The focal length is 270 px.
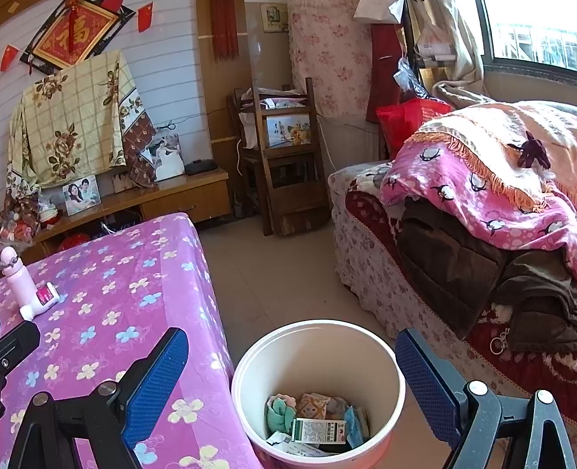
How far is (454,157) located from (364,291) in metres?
0.580

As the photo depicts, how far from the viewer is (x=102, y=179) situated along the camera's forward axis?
1.469 meters

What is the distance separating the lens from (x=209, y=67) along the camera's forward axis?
5.078 ft

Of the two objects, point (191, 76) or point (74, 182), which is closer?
point (74, 182)

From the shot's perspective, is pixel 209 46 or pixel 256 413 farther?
pixel 209 46

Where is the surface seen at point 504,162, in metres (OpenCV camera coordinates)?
(0.554, -0.200, 0.516)

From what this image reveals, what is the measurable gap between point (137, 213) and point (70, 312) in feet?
3.813

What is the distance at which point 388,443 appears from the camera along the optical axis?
49.5 cm

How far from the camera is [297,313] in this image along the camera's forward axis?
3.335 ft

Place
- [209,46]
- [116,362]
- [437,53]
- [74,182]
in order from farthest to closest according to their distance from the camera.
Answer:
[209,46] → [74,182] → [437,53] → [116,362]

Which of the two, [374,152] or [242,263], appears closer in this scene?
[242,263]

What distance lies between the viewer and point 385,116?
0.934 metres

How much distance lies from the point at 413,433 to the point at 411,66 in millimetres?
1501

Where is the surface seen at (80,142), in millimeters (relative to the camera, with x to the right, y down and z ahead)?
(-1277, -605, 1244)

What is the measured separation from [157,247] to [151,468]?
0.550 metres

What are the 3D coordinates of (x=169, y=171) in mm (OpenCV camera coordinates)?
(-786, -432, 1648)

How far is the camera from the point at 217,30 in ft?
4.642

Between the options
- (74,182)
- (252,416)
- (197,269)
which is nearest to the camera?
(252,416)

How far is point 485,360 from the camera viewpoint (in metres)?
0.389

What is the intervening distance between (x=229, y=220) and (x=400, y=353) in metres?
1.889

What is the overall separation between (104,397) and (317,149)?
1.617 m

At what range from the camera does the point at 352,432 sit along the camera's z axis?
425 mm

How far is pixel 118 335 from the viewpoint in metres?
0.357
